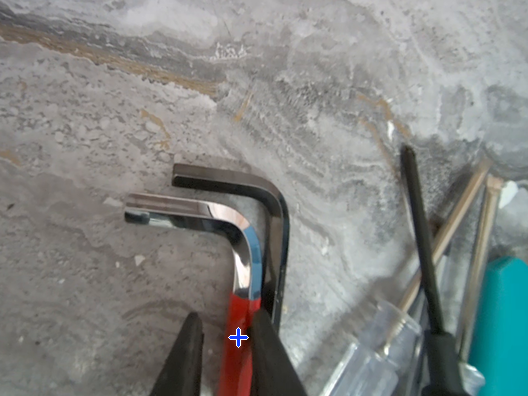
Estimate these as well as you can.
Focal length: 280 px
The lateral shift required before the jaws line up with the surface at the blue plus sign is 5 mm to the right.
